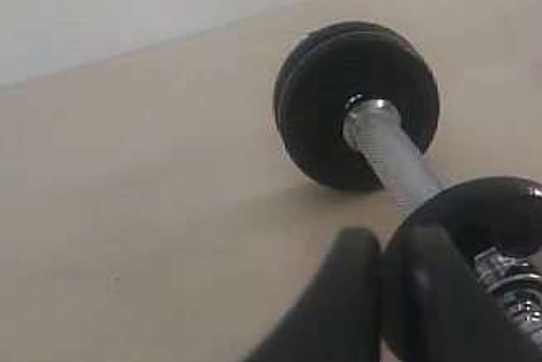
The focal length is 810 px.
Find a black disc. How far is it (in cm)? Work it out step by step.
Pixel: (352, 60)
Opposite edges: (289, 152), (418, 53)
Size in the image = √((418 − 289)² + (152 − 53)²) = 163 px
Physical size ≈ 8.4 cm
Depth = focal length × physical size / size in the image = 810 × 8.4 / 163 = 41.7 cm
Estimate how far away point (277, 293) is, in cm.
40.1
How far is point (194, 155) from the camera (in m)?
0.521
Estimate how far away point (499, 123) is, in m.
0.508
